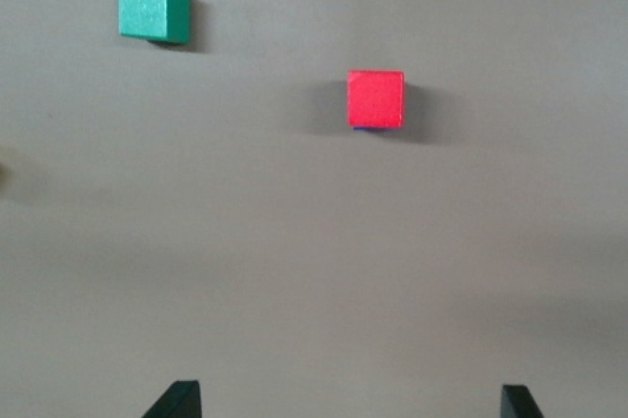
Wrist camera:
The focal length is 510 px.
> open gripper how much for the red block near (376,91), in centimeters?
4.9 cm
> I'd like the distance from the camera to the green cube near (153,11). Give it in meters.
0.490 m
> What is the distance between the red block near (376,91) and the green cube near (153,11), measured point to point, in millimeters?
236 mm
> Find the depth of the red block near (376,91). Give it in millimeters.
454 mm
